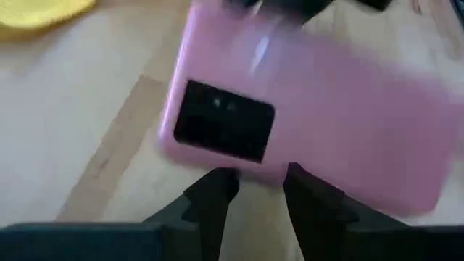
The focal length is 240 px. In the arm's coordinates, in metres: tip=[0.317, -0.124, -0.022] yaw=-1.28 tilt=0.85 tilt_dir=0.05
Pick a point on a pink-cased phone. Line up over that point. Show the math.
Pink-cased phone: at (280, 100)
Where the gripper would land: (255, 174)
Gap right in the image: about 0.005 m
Gap up in the image: about 0.029 m
Image right, in the arm's axes = (cos(yaw), sin(yaw)) = (cos(-1.28), sin(-1.28)) = (0.287, -0.958)
Image up, in the arm's axes = (-sin(yaw), cos(yaw)) = (0.958, 0.287)
Move = gap right * image right + gap up * image up = 0.005 * (0.287, -0.958) + 0.029 * (0.958, 0.287) = (0.029, 0.004) m
New position = tip + move = (0.317, -0.124) + (0.029, 0.004) = (0.346, -0.120) m
Length of the move = sqrt(0.029^2 + 0.004^2) = 0.029 m
Already lined up (within 0.02 m)? 0.029 >= 0.02, so no
